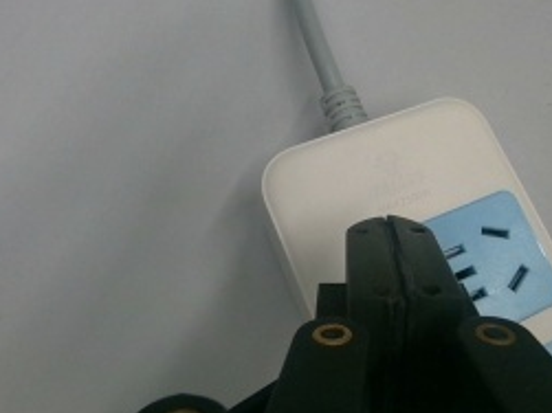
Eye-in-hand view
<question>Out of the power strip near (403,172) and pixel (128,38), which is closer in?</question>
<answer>power strip near (403,172)</answer>
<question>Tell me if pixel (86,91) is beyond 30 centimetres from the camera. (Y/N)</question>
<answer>N</answer>
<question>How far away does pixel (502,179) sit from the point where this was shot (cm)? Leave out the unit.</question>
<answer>13.0</answer>
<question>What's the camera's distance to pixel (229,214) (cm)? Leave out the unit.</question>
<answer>15.7</answer>
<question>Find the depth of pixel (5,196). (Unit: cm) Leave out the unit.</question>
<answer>16.0</answer>
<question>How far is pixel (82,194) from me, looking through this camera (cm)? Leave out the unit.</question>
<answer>16.0</answer>
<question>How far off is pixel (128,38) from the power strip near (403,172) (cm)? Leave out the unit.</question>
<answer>11.1</answer>
